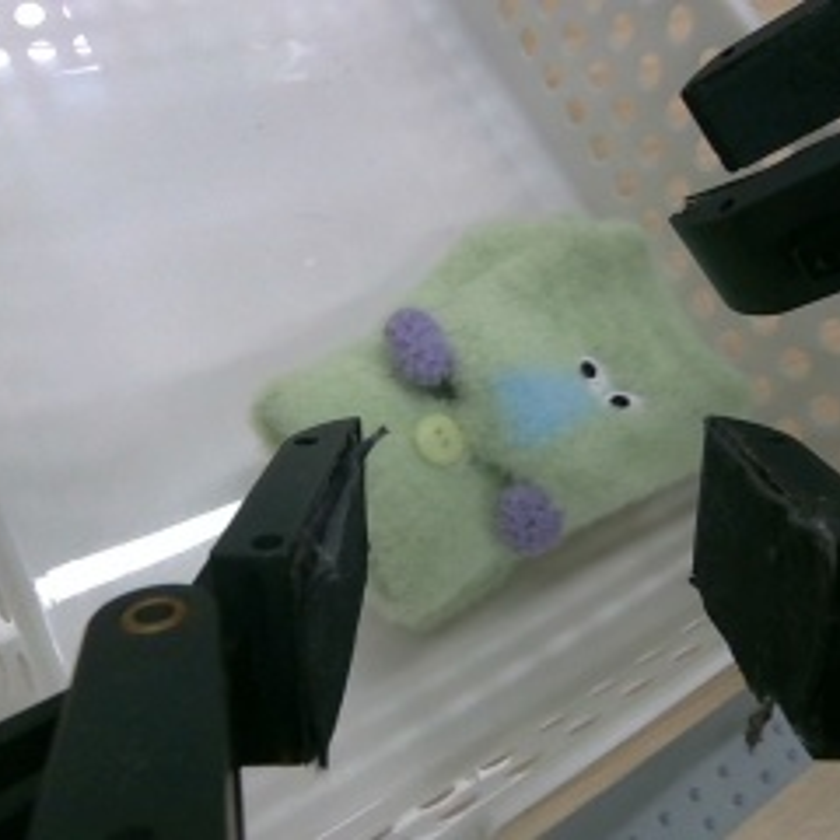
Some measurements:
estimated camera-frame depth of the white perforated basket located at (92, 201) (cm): 20.9
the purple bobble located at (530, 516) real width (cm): 1.4
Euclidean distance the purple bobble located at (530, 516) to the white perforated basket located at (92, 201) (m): 0.150
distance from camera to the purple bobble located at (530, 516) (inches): 6.5
